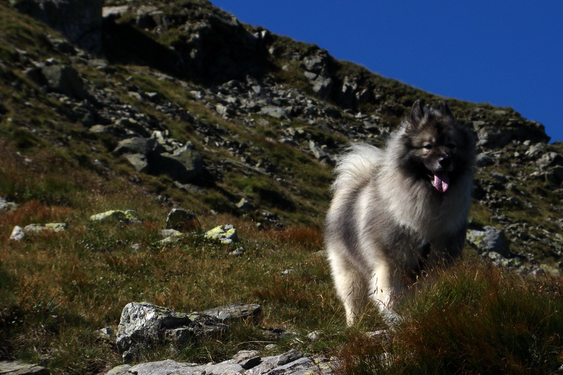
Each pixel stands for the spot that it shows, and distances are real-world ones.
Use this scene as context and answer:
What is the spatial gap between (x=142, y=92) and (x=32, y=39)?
5.34 metres

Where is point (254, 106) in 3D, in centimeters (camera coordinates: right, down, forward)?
(-162, -493, 3028)

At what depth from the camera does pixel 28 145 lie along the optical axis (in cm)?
1338

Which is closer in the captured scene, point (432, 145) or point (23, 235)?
point (432, 145)

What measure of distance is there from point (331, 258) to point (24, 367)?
11.2 feet

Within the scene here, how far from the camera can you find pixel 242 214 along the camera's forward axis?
15641mm

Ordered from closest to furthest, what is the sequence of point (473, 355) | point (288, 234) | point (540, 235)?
point (473, 355)
point (288, 234)
point (540, 235)

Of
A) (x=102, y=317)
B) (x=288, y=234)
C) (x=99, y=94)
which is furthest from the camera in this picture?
(x=99, y=94)

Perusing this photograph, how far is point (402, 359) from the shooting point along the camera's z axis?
3227 millimetres

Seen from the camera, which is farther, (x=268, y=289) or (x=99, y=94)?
(x=99, y=94)

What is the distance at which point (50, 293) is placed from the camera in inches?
226

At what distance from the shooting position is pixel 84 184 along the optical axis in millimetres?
12445

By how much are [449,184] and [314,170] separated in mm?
18515

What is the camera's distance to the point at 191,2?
39.2m

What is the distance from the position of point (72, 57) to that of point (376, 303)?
24047 millimetres

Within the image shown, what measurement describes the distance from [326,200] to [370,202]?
15.7 meters

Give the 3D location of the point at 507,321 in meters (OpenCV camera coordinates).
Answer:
(1.48, 0.88, 3.27)

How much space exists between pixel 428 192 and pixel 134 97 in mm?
20347

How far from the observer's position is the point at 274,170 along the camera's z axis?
71.7 ft

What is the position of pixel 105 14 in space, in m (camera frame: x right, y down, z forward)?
(-12.31, -12.09, 34.75)

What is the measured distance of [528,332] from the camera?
126 inches

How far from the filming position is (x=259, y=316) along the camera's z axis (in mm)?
5223

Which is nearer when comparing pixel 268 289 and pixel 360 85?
pixel 268 289
